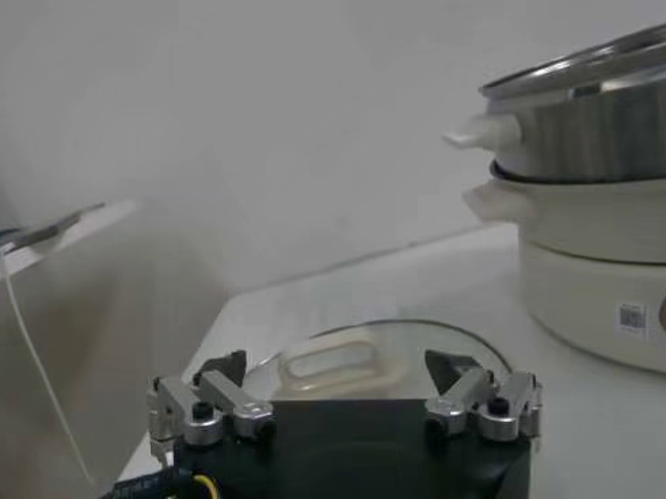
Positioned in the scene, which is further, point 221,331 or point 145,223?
point 145,223

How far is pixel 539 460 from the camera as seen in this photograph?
285 mm

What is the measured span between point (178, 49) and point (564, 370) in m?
0.633

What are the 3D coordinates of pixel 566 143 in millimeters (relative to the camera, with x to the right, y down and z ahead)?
(153, -70, 298)

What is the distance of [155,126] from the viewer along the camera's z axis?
0.678m

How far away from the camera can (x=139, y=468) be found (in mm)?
379

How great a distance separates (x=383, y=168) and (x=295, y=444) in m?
0.585

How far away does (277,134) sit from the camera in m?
0.677

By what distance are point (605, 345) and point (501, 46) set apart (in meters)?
0.464

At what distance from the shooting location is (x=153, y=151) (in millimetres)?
688

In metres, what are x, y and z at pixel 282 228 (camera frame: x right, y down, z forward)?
(-0.082, -0.034, 0.723)

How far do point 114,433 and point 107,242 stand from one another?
0.398 m

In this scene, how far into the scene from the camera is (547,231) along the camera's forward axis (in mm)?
344

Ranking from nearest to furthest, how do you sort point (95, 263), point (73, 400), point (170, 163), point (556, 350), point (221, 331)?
point (556, 350), point (221, 331), point (170, 163), point (95, 263), point (73, 400)

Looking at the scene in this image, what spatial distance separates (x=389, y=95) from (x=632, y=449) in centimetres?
52.5

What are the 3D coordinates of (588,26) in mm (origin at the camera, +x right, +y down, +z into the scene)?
(348, -305, 622)

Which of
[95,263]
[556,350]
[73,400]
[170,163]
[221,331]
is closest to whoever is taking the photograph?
[556,350]

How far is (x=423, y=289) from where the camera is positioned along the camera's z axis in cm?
56.8

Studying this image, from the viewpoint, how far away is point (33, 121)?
680 mm

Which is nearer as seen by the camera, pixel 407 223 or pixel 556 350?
pixel 556 350

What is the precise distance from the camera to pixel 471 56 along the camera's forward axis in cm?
63.8

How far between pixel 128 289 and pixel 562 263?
67.8 cm

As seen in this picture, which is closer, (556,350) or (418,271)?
(556,350)
